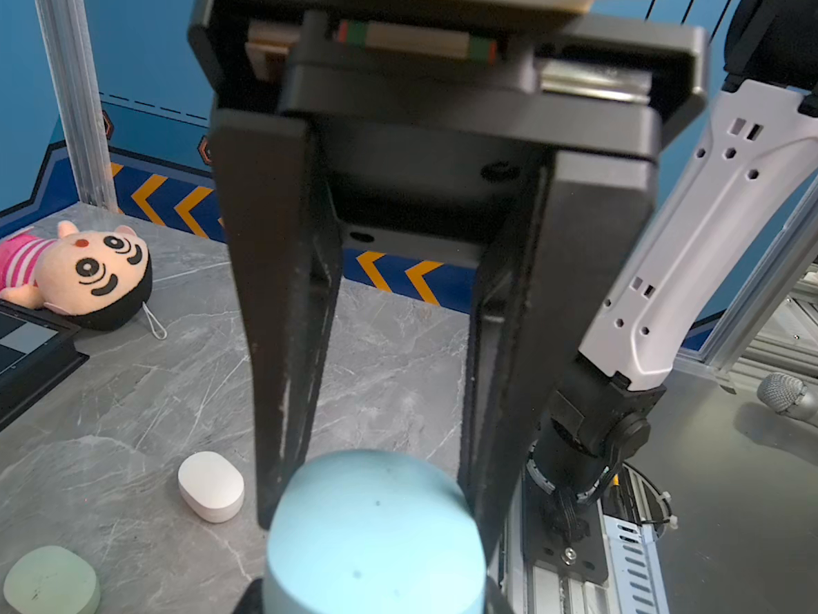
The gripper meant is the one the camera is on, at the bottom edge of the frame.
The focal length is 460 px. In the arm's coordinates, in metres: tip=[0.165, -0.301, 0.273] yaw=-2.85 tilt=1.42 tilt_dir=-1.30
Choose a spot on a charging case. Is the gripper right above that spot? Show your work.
Charging case: at (371, 606)
Spot straight below the gripper: (366, 606)
Offset right in the image ~ -0.003 m
Offset up in the image ~ -0.011 m
Image right, in the arm's axes = (cos(yaw), sin(yaw)) = (cos(-2.85), sin(-2.85)) = (-0.958, -0.287)
Image up, in the arm's axes = (-sin(yaw), cos(yaw)) = (0.287, -0.958)
Move = offset right * image right + offset up * image up = -0.003 * (-0.958, -0.287) + (-0.011) * (0.287, -0.958) = (0.000, 0.011) m
Target = tip + move = (0.165, -0.301) + (0.000, 0.011) = (0.165, -0.290) m
Length of the move = sqrt(0.000**2 + 0.011**2) = 0.011 m
Lined up (within 0.02 m)? 0.011 < 0.02, so yes
